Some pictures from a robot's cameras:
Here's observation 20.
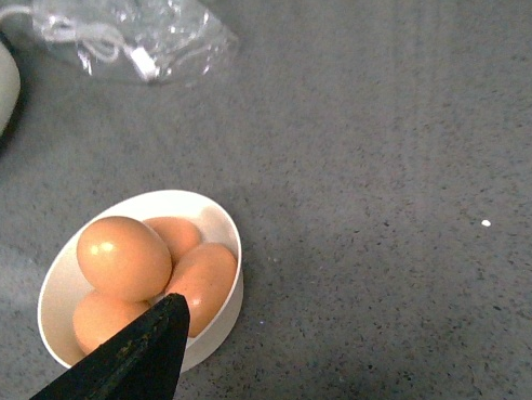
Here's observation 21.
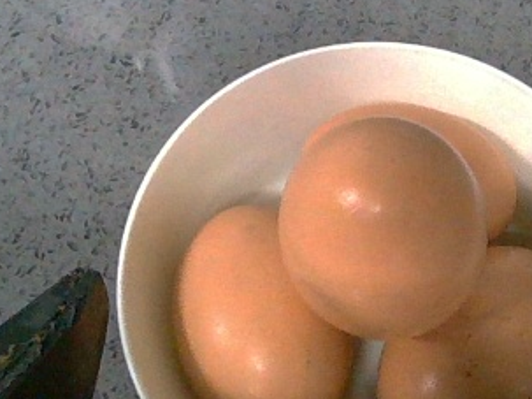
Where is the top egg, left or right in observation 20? left
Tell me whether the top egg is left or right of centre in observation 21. right
